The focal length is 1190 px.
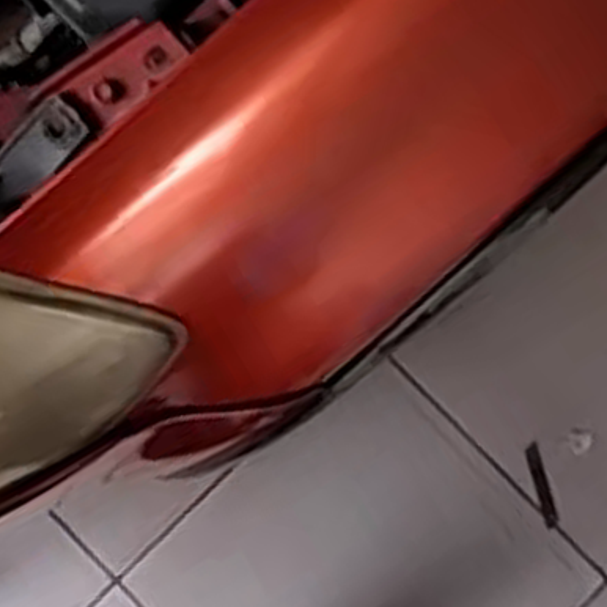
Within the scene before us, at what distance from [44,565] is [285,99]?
2.908ft

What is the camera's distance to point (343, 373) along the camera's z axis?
770mm

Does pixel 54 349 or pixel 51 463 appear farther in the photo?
pixel 51 463

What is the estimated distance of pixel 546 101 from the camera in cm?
76.0

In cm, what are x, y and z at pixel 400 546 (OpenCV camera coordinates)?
(11.2, 27.8, 138.7)

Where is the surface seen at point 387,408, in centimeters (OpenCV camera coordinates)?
(9.8, 12.1, 138.9)

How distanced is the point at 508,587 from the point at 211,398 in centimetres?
77.5

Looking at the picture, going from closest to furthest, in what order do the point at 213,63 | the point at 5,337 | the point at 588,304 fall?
the point at 213,63
the point at 5,337
the point at 588,304

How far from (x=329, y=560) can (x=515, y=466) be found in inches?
9.46

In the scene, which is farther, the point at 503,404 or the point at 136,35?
the point at 503,404

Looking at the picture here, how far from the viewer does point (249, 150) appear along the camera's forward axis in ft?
2.201

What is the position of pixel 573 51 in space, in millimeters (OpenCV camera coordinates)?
(174, -162, 753)

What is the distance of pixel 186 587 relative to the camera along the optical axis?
1.380 metres

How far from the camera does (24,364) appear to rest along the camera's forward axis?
627mm

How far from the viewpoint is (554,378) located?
138.3cm

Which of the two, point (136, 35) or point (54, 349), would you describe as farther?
point (54, 349)

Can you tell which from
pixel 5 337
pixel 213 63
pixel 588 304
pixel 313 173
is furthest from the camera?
pixel 588 304

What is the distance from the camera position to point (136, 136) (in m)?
0.554

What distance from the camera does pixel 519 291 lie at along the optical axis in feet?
4.477

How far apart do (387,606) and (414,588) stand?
0.120ft

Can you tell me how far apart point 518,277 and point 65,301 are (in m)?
0.840

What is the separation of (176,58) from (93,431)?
250mm

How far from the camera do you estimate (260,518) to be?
1.387 metres
